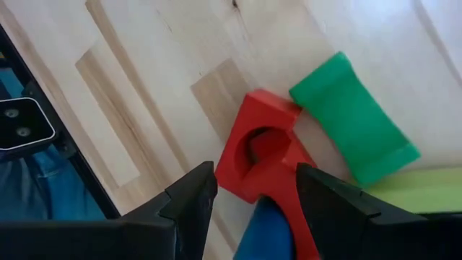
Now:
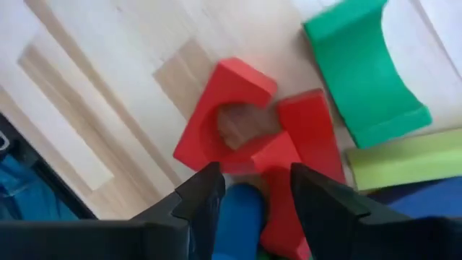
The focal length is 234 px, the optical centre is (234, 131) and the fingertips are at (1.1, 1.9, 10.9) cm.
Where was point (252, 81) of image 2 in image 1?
[279, 108]
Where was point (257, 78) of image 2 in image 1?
[285, 103]
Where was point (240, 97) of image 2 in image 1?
[270, 124]
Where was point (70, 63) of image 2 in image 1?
[119, 69]
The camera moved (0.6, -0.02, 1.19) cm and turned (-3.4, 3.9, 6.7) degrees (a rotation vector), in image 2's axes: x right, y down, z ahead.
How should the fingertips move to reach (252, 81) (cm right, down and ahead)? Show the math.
In image 1: (279, 108)
Lens distortion: small
Corrected for the turn = (279, 108) rotated by (3.4, -3.9, -6.7) degrees = (259, 90)
Shift in y = 90 − 81 = 9 px, too small to triangulate
Estimated depth ≈ 10.6 cm
Right of the camera = (x − centre x) × depth / focal length = (252 − 234) × 10.6 / 234 = 0.8 cm
Down from the camera = (y − centre y) × depth / focal length = (81 − 131) × 10.6 / 234 = -2.3 cm
Offset = (right, down, depth) − fingertips = (0.8, -2.3, 10.6) − (1.1, 1.9, 10.9) = (-0.3, -4.2, -0.3) cm
Would closing now pinch that exact spot? no
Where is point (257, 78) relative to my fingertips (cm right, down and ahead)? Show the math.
In image 1: (285, 103)
Lens distortion: small
Corrected for the turn = (285, 103) rotated by (3.4, -3.9, -6.7) degrees = (265, 84)
Shift in x = 265 − 257 = 8 px, too small to triangulate
Estimated depth ≈ 11.5 cm
Right of the camera = (x − centre x) × depth / focal length = (257 − 234) × 11.5 / 234 = 1.1 cm
Down from the camera = (y − centre y) × depth / focal length = (78 − 131) × 11.5 / 234 = -2.6 cm
Offset = (right, down, depth) − fingertips = (1.1, -2.6, 11.5) − (1.1, 1.9, 10.9) = (0.0, -4.5, 0.6) cm
Would closing now pinch that exact spot? no
